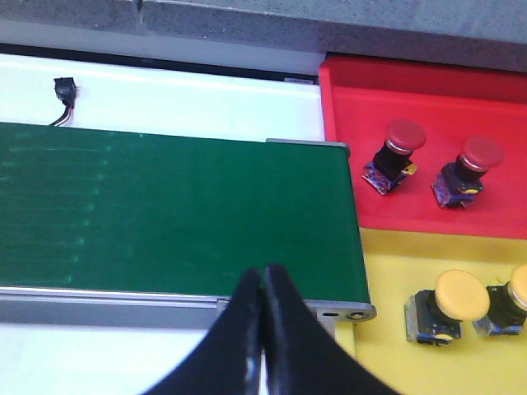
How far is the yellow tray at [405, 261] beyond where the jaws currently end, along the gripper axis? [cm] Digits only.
24.0
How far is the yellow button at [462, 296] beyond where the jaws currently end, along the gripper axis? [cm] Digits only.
14.5
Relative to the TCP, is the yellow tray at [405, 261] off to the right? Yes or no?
yes
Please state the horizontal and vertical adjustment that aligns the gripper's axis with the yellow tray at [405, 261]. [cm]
right by 13.2, down by 12.9
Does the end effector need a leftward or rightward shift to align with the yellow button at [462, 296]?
right
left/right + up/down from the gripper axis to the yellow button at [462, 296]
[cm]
right by 13.7, down by 10.1
